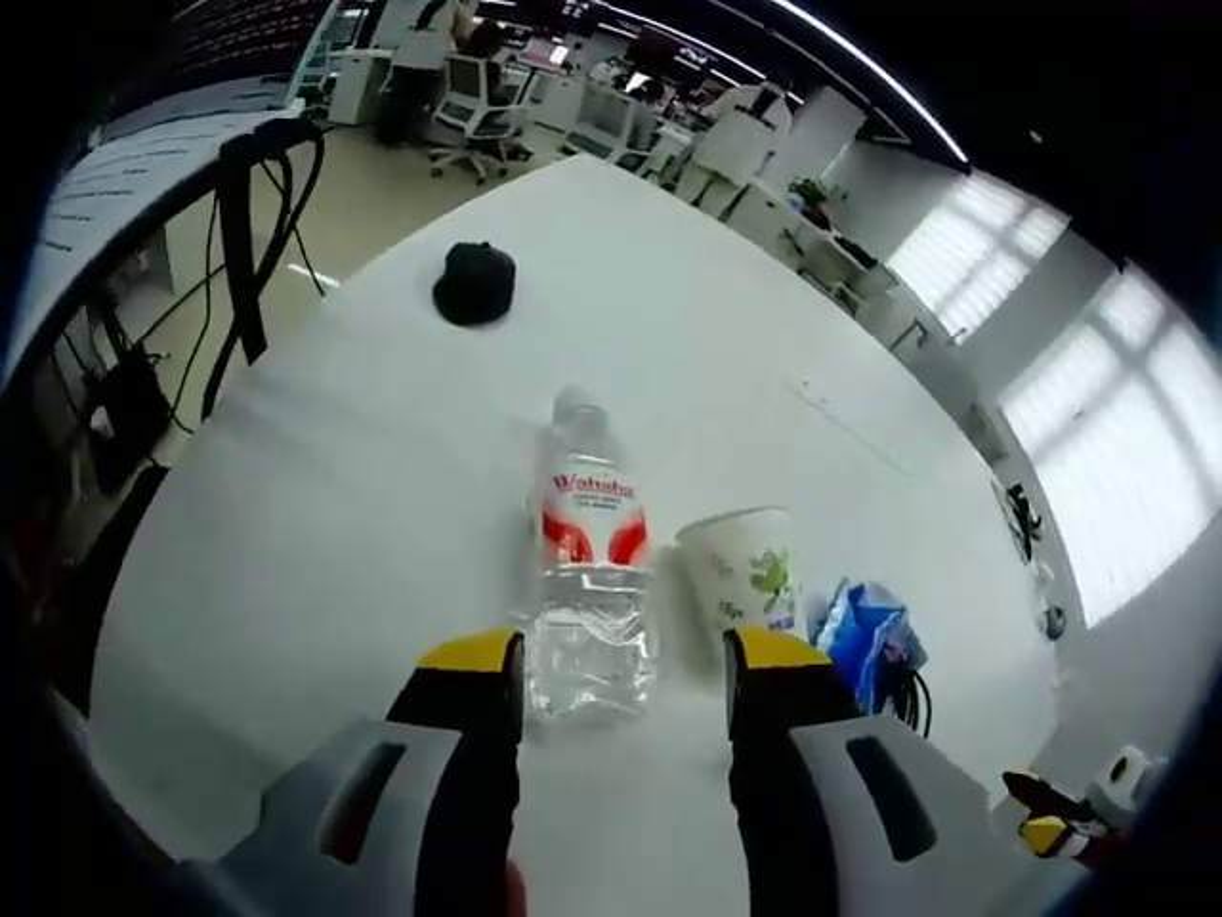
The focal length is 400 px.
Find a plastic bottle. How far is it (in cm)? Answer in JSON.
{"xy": [592, 658], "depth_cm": 15.3}
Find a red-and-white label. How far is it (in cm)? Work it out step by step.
Location: (592, 511)
Endpoints: (543, 509), (642, 512)
Size in the image = √((642 − 543)² + (512 − 509)²) = 99 px
Real size ≈ 4.4 cm
Depth = focal length × real size / size in the image = 400 × 4.4 / 99 = 17.8 cm
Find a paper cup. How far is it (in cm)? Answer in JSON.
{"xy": [736, 554], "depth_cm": 19.6}
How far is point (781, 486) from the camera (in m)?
0.34
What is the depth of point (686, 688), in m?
0.20
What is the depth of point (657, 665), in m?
0.20
